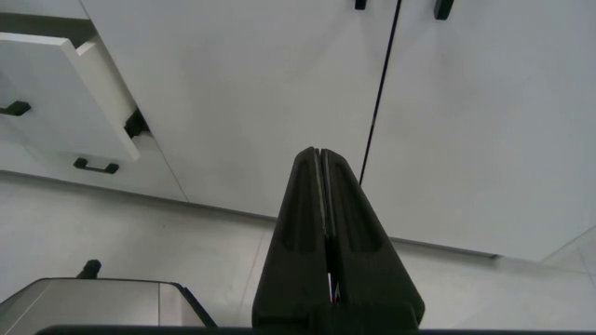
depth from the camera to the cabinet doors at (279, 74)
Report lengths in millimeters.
429
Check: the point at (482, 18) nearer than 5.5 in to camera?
nope
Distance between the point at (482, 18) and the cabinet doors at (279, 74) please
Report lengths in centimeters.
25.3
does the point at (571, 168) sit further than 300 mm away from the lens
yep
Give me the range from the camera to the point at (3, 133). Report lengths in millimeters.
678
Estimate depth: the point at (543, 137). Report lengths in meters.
0.439
